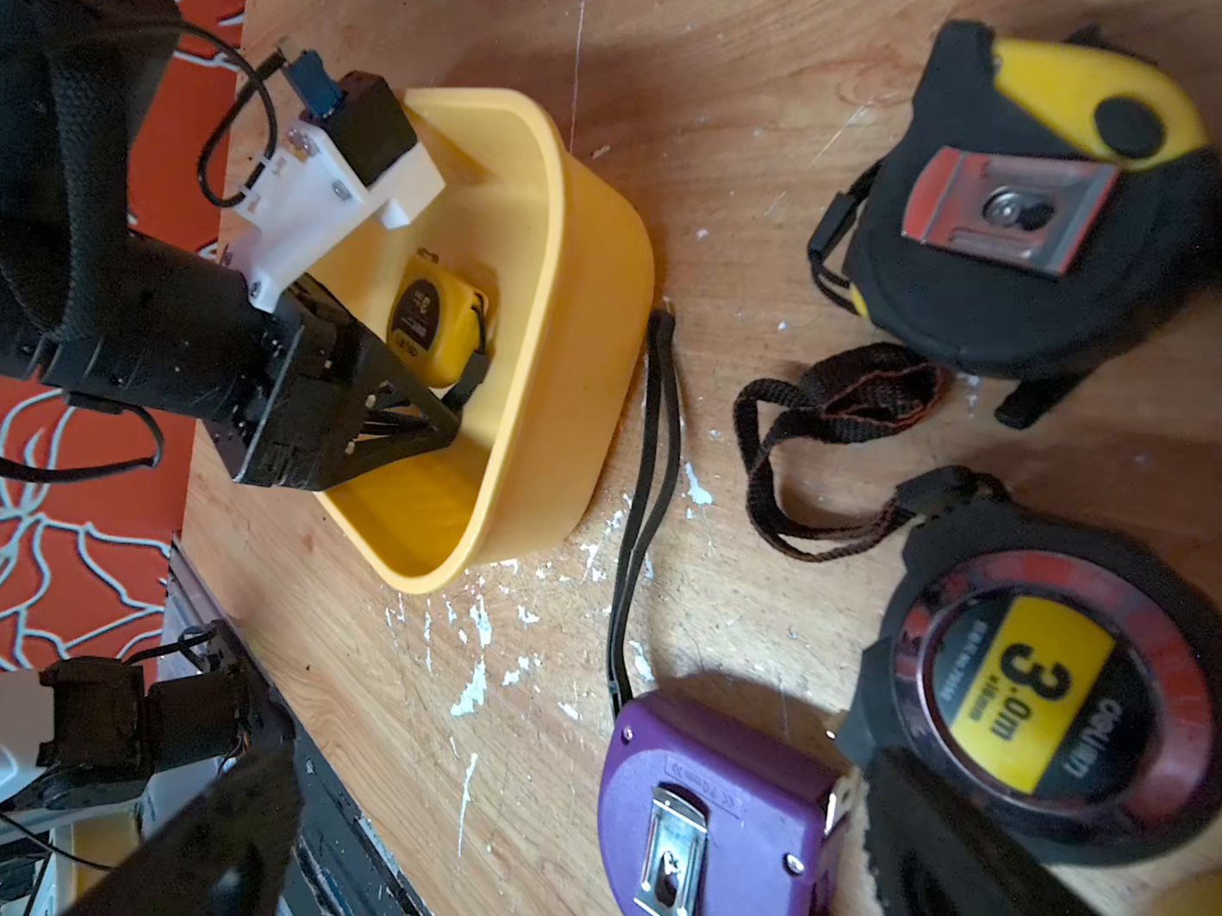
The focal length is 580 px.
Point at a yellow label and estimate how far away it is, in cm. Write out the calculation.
Pixel: (1051, 647)
Endpoints: (985, 771), (1071, 609)
Apparent span = √((1071 - 985)² + (771 - 609)²) = 183 px
True span ≈ 3.4 cm
Distance from the camera = focal length × true span / apparent span = 580 × 3.4 / 183 = 10.8 cm
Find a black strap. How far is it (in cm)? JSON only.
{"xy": [661, 327], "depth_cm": 21.3}
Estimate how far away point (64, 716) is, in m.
0.381
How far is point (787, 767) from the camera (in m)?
0.163
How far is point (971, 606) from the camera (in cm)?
11.7
